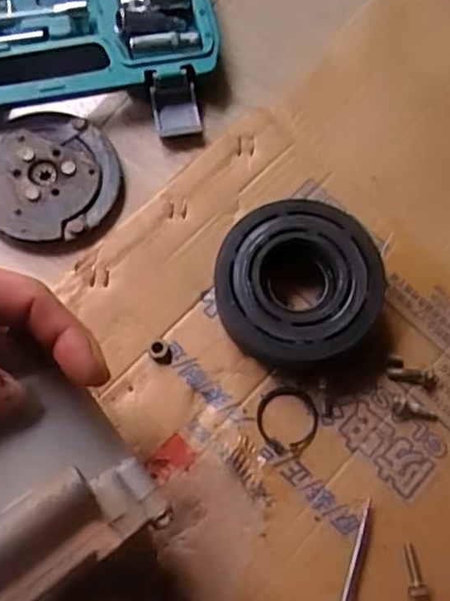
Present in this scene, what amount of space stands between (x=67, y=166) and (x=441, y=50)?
0.950 feet

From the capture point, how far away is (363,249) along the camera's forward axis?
389 mm

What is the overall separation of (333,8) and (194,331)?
0.29m

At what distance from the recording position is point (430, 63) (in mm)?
471

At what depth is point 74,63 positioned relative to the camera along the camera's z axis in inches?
17.85

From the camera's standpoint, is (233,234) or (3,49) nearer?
(233,234)

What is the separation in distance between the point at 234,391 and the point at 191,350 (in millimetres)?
38

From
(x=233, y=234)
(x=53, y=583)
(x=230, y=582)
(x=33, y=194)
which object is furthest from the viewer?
(x=33, y=194)

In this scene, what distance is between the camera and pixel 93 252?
422mm

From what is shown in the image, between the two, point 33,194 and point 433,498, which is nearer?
point 433,498

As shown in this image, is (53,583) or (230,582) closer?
(53,583)

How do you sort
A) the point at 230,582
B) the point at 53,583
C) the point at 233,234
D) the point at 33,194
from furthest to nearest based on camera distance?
1. the point at 33,194
2. the point at 233,234
3. the point at 230,582
4. the point at 53,583

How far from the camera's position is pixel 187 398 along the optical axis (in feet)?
1.30

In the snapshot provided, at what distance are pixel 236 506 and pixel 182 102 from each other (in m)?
0.28

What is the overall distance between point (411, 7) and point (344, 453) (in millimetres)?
350

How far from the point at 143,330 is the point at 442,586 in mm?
234

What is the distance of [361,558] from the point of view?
1.180 ft

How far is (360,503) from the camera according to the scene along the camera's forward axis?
1.213 feet

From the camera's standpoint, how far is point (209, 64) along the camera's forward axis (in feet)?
1.52

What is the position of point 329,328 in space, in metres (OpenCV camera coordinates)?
(0.062, 0.017, 0.374)

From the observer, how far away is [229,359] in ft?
1.32

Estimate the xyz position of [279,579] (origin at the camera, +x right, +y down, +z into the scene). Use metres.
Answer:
(0.031, 0.159, 0.356)

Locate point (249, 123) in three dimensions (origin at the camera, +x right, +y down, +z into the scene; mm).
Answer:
(18, -127, 456)
